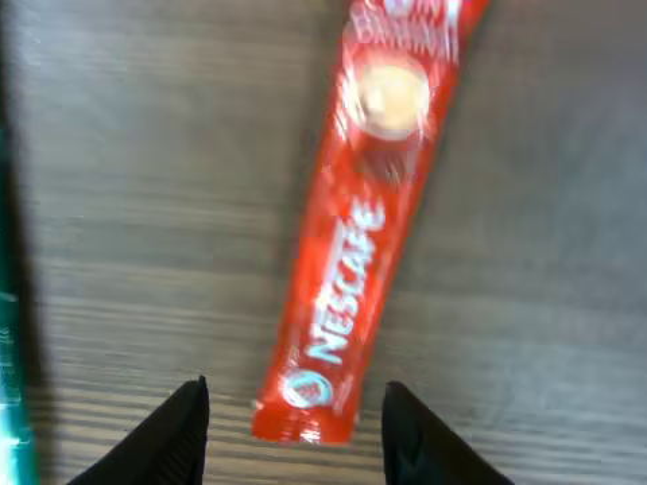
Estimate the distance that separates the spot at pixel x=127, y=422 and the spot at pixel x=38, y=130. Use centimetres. 9.9 cm
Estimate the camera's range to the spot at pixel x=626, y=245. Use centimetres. 13.0 cm
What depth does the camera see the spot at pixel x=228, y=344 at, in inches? 5.4 in
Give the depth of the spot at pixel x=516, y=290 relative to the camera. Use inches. 5.3 in
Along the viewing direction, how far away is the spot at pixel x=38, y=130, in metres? 0.115 m
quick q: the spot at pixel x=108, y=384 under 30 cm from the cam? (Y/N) Y
